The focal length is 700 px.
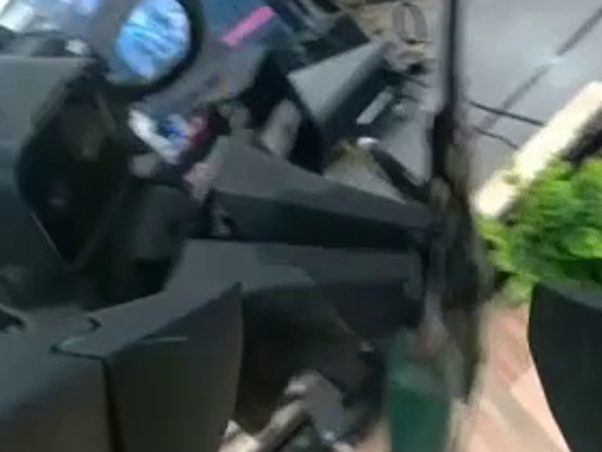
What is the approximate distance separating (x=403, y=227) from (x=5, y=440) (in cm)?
14.6

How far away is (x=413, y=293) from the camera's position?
0.568 ft

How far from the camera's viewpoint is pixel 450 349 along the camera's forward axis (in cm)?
17.7

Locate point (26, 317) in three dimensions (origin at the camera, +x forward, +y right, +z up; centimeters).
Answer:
(21.3, -8.2, -2.7)

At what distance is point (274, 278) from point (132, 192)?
0.200ft

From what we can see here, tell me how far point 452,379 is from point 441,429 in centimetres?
1.3

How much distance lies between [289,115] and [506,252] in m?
0.227

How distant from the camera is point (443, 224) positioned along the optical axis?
0.165 m

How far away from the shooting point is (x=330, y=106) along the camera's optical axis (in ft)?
3.335

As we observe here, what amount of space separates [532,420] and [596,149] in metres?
0.290

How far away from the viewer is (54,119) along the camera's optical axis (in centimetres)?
18.2

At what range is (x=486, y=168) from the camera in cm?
276.7

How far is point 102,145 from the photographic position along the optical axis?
0.665 feet

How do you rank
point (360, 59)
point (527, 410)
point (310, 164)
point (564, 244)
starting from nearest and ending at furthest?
point (310, 164), point (564, 244), point (527, 410), point (360, 59)

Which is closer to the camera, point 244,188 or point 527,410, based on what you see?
point 244,188

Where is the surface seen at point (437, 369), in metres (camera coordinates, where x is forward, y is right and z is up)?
(0.177, 0.035, -0.036)

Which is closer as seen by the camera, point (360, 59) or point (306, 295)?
point (306, 295)

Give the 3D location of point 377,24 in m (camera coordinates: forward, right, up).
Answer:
(5.145, 0.574, 1.505)

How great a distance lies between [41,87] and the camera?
0.608 feet

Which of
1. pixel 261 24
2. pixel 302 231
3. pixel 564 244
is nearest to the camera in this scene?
pixel 302 231

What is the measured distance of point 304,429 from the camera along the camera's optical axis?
68.5cm
